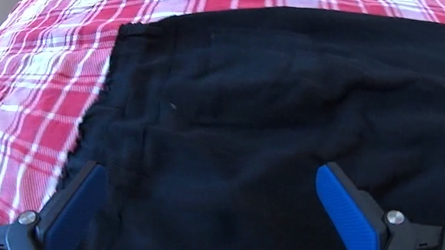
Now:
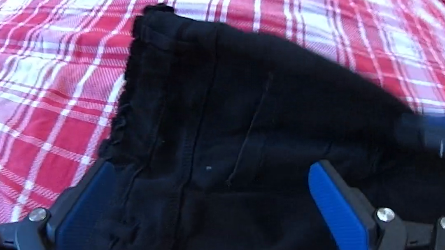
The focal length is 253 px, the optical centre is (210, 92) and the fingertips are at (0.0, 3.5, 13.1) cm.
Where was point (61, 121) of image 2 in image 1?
[63, 95]
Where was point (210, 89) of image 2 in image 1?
[172, 58]
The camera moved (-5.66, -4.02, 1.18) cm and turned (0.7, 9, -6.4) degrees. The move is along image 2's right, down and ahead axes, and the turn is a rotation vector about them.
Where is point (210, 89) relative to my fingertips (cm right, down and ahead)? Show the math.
In image 1: (172, 58)
Lens distortion: small
Corrected for the turn = (172, 58) rotated by (-0.7, -9, 6.4) degrees = (134, 54)
Shift in x = 134 - 210 = -76 px
Pixels from centre = 134 - 210 = -76 px
Depth = (focal length * move right - pixels from centre * move ahead) / shift = (253 * (-5.66) - (-76) * 1.18) / (-76) = (-1431.98 - (-89.68)) / (-76) = -1342.3 / (-76) = 17.7 cm
Right of the camera = (x - centre x) * depth / focal length = (210 - 210) * 17.7 / 253 = 0.0 cm
Down from the camera = (y - centre y) * depth / focal length = (89 - 92) * 17.7 / 253 = -0.2 cm
Offset = (right, down, depth) - fingertips = (0.0, -0.2, 17.7) - (0.0, 3.5, 13.1) = (0.0, -3.7, 4.6) cm
Between the fingers? no
